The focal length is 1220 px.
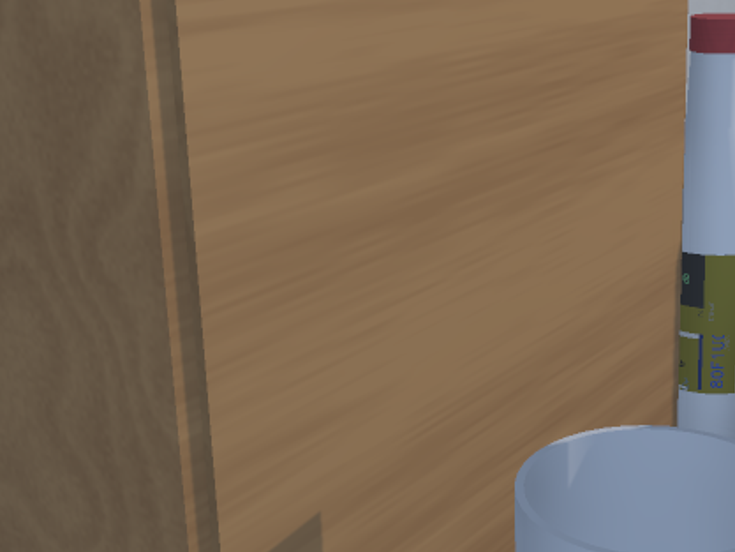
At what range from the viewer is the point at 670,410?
0.613 metres

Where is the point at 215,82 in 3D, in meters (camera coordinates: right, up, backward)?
(-0.041, 0.053, -0.335)

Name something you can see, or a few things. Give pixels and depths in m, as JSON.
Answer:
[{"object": "bottle", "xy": [723, 238], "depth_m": 0.593}]

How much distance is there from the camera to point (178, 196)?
1.103 ft

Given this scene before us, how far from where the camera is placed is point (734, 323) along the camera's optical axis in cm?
60.7

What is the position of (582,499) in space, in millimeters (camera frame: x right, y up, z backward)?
(76, -80, -432)

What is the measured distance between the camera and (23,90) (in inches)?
13.97

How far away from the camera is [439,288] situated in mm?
434

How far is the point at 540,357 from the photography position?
499 mm

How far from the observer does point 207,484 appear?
14.31 inches

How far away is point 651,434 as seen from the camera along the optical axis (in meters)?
0.428

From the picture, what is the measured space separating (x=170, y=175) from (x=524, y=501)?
0.150m
